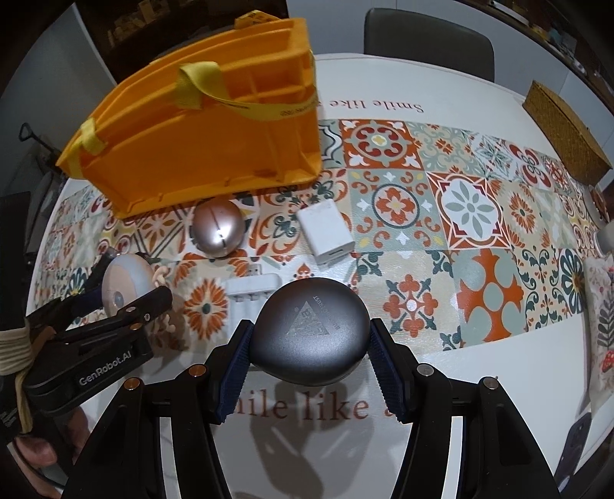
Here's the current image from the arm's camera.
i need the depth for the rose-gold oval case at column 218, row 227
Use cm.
19.9
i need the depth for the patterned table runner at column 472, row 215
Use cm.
21.1
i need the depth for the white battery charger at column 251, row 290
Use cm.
19.0
